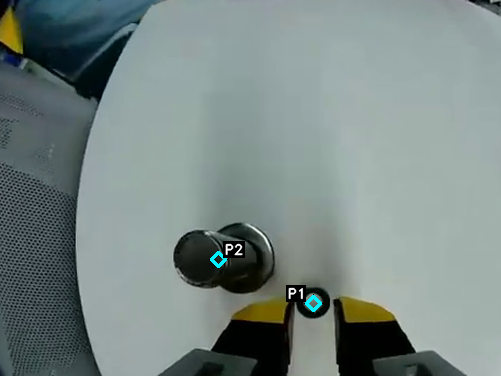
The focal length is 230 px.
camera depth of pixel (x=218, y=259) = 7.2 cm
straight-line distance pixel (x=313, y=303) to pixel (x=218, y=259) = 7.9 cm
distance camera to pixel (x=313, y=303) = 11.9 cm
